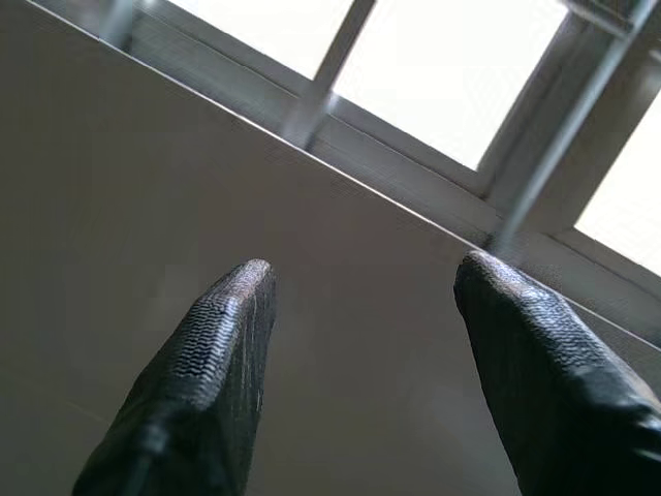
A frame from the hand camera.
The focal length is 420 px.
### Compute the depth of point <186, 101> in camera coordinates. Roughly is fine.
roughly 27 centimetres

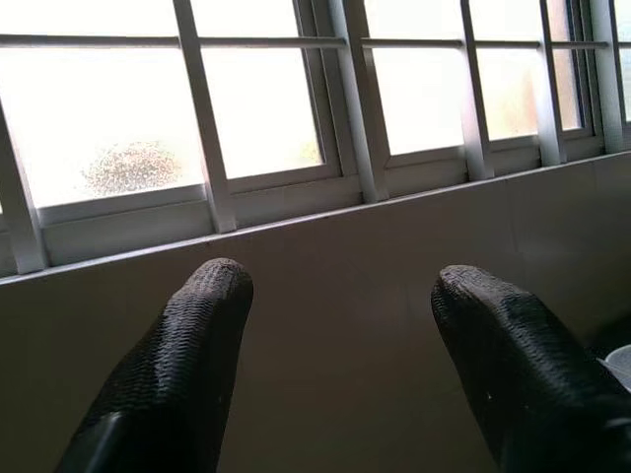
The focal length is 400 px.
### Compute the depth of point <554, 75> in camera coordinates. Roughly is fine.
roughly 68 centimetres

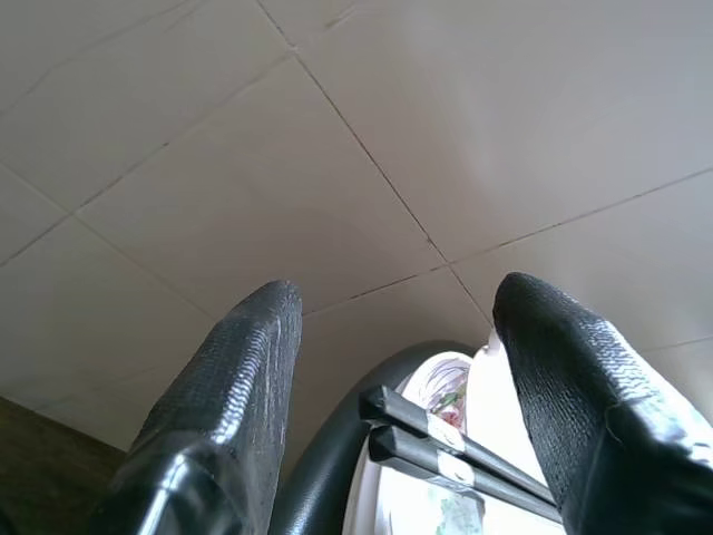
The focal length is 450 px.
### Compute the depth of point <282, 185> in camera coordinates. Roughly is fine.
roughly 34 centimetres

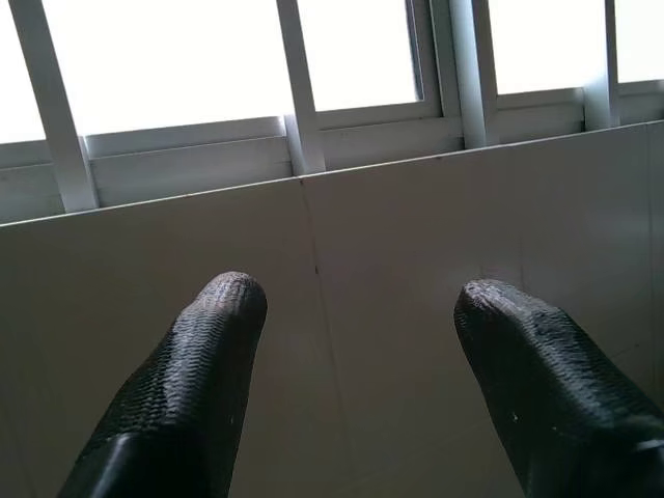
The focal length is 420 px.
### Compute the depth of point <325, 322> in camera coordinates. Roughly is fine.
roughly 31 centimetres

